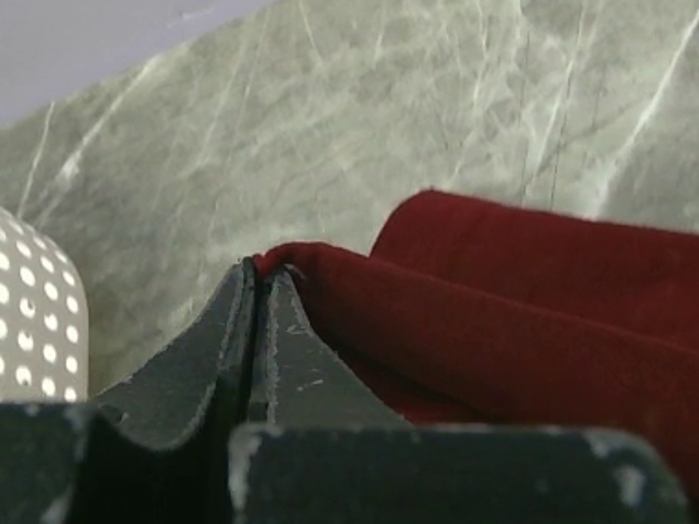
the surface at x=589, y=404 z-depth (cm): 15.5
camera range to the surface at x=509, y=369 (cm): 16.2
the surface at x=415, y=115 depth value (cm): 23.1
